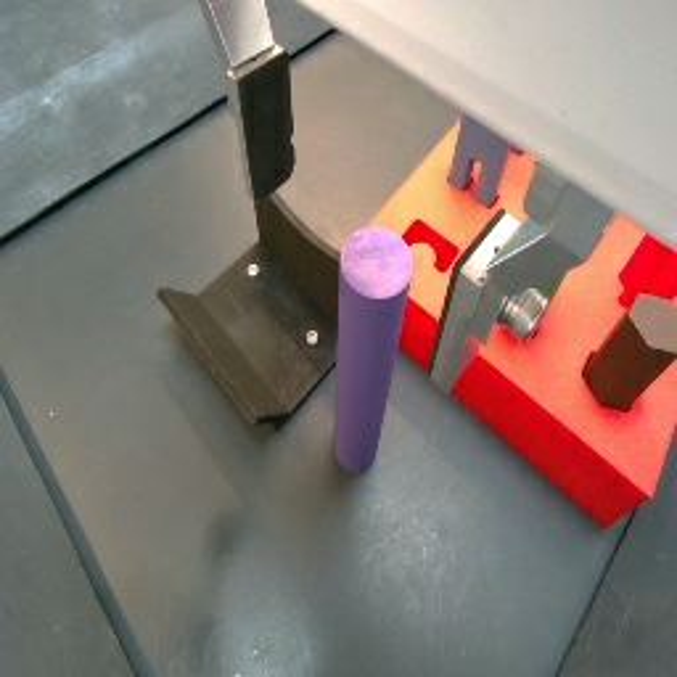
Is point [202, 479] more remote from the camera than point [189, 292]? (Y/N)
N

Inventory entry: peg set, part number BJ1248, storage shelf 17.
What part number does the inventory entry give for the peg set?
The part number for the peg set is BJ1248.

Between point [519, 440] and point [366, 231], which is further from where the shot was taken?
point [519, 440]

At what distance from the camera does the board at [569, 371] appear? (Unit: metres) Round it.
0.27

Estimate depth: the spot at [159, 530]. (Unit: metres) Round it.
0.28

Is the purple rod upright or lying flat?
Upright

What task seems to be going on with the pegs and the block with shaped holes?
Insertion

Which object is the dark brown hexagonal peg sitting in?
The red block

